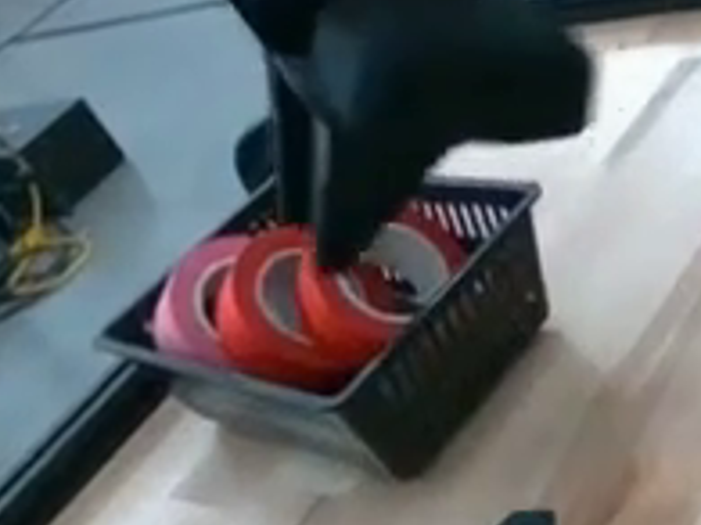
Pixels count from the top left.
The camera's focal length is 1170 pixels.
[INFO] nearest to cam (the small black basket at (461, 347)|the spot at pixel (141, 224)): small black basket at (461, 347)
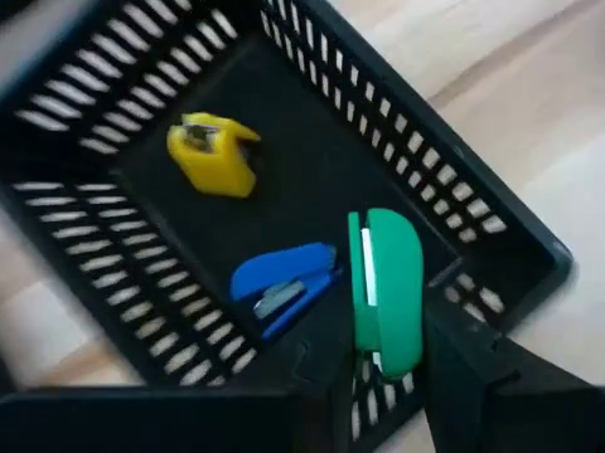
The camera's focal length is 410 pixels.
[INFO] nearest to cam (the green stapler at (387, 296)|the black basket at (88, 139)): green stapler
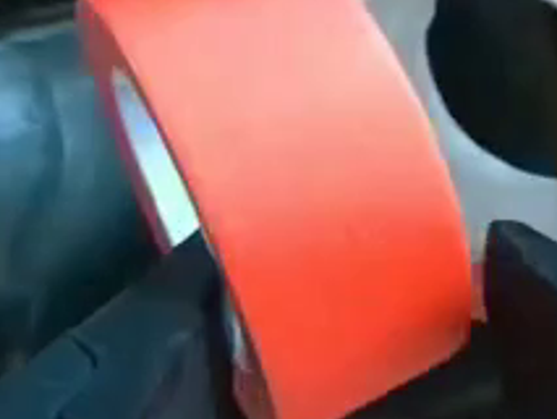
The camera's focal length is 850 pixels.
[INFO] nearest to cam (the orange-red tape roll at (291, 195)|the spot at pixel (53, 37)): orange-red tape roll at (291, 195)
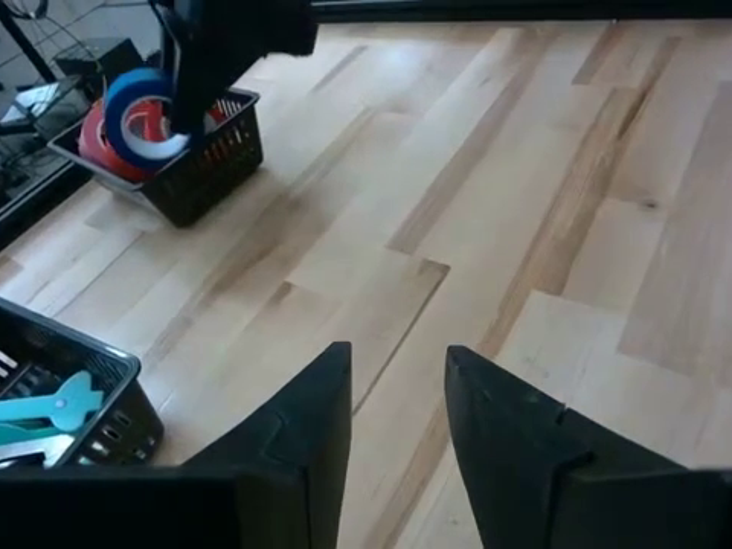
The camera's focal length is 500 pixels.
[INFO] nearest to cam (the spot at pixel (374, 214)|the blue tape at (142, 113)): spot at pixel (374, 214)
